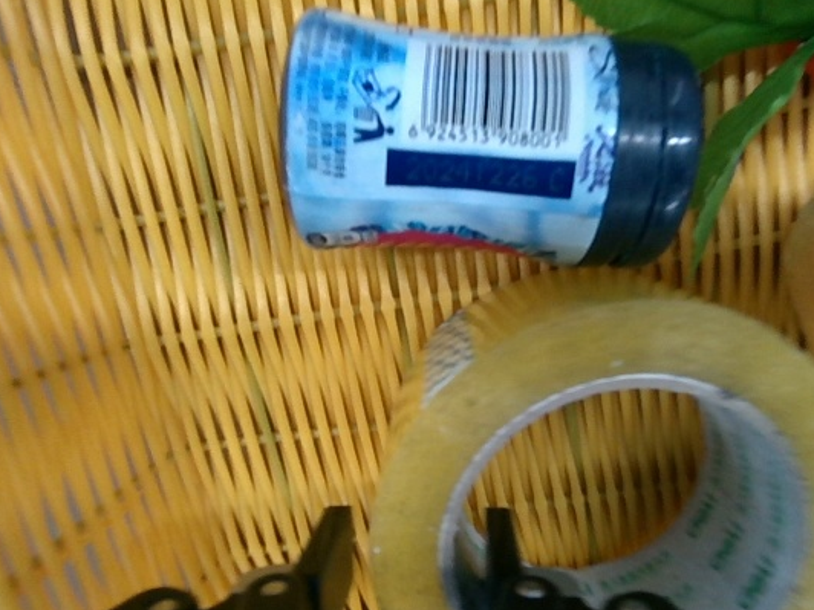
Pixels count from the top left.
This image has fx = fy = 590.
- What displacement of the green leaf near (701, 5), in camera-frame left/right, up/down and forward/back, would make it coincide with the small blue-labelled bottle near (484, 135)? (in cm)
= left 5.0, down 3.7 and back 2.4
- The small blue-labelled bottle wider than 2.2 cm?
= yes
